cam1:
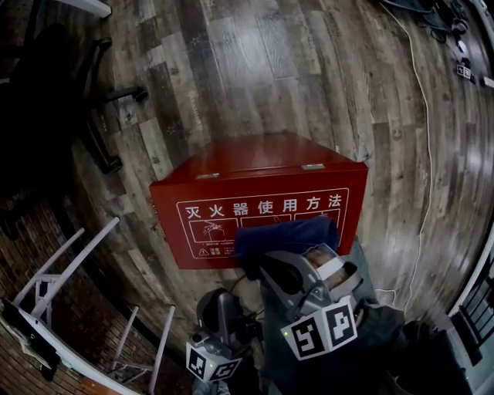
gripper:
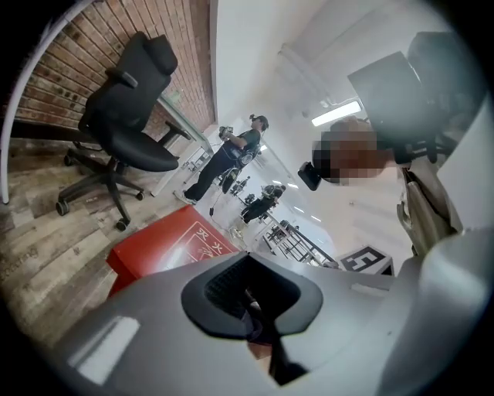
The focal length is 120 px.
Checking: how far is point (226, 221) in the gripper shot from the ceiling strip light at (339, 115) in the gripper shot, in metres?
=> roughly 2.95 metres
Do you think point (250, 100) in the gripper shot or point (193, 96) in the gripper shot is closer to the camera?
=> point (193, 96) in the gripper shot
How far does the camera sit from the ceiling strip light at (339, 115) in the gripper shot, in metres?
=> roughly 1.49 metres
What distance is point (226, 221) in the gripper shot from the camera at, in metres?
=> roughly 2.29 metres
